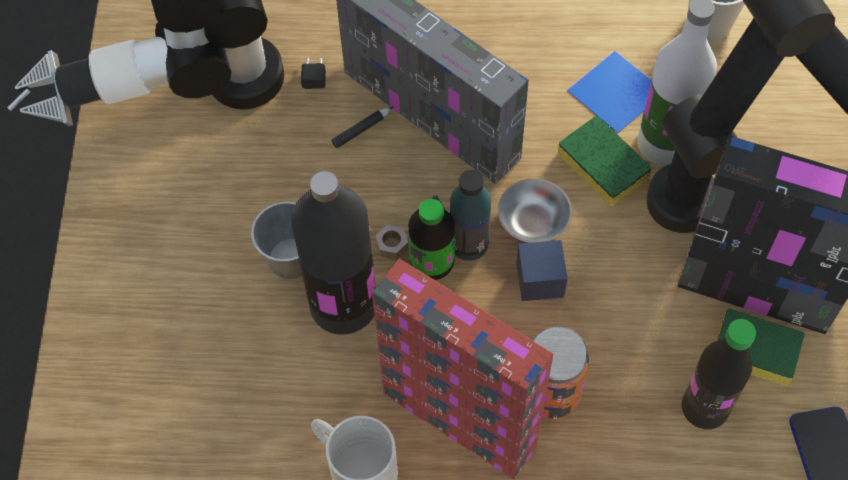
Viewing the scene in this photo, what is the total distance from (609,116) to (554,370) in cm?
46.3

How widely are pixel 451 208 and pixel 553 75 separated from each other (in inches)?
13.13

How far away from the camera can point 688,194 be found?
1.722m

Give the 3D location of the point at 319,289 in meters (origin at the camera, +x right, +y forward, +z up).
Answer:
(-0.126, 1.607, -0.059)

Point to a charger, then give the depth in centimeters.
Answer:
(313, 75), 187.5 centimeters

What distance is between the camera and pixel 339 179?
182.4 cm

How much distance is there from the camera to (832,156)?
6.002ft

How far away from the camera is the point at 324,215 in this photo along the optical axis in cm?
148.3

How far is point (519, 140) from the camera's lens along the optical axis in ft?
5.846

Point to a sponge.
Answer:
(769, 347)

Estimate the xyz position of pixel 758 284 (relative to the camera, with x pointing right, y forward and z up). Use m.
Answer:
(0.415, 1.659, -0.055)

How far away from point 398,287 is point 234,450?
37.3cm

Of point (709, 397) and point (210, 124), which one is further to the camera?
point (210, 124)

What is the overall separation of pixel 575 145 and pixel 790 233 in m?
0.371

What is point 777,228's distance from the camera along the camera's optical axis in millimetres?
1534

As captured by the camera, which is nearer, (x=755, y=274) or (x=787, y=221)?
(x=787, y=221)

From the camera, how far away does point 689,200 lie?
1.736m

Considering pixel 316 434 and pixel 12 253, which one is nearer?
pixel 316 434

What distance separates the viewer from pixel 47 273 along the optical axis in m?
2.575
